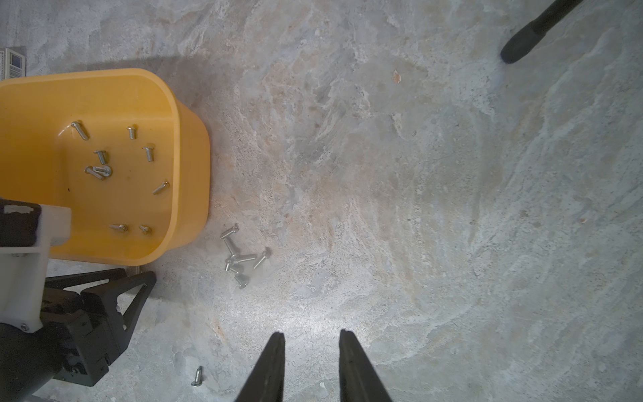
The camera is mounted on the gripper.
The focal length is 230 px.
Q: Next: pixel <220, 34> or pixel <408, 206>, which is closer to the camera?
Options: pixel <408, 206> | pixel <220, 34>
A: pixel <408, 206>
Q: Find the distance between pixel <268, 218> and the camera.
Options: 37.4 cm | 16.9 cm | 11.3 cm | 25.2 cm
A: 25.2 cm
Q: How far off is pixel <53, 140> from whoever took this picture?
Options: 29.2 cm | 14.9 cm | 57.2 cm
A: 29.2 cm
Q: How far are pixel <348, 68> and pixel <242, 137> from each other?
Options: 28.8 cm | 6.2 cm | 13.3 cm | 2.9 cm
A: 13.3 cm
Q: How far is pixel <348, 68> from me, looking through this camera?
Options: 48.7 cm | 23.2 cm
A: 23.2 cm
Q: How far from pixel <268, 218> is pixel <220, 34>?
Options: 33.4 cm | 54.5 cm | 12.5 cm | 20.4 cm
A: 20.4 cm
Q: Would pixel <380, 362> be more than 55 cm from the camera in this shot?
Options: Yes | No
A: No
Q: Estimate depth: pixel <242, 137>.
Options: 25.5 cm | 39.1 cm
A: 25.5 cm
